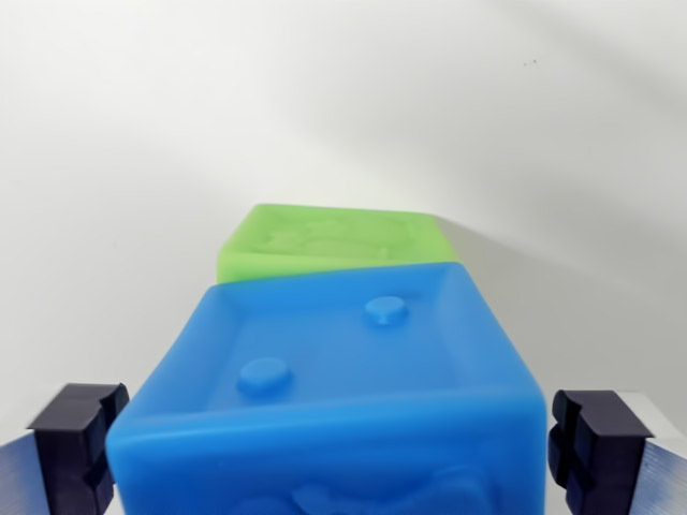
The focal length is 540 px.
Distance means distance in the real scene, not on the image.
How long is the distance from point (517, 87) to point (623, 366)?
9.5cm

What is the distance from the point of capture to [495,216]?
16.2 cm

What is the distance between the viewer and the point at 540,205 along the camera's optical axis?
161 millimetres

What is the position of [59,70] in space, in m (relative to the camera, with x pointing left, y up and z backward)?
(0.080, 0.052, -0.150)

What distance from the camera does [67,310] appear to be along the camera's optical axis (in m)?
0.170

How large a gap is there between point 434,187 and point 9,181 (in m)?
0.124

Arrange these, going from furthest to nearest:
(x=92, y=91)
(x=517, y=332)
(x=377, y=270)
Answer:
(x=517, y=332)
(x=92, y=91)
(x=377, y=270)

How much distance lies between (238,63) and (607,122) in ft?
0.343

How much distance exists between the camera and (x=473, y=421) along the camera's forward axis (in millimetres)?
72

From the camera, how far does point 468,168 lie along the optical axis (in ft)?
0.520

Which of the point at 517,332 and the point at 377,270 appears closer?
the point at 377,270

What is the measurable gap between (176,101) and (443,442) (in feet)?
0.403

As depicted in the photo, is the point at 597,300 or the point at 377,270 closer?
the point at 377,270

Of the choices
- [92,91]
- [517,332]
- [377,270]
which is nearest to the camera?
[377,270]

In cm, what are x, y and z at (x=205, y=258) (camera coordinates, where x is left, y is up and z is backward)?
(4.4, 0.0, -16.5)

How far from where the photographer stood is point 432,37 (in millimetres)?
149

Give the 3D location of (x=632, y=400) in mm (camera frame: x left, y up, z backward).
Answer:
(-52, -26, -102)

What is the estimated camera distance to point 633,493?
0.091m

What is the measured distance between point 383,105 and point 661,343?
0.379ft

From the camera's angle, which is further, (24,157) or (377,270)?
(24,157)

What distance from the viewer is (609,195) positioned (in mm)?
161

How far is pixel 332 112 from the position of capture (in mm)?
154
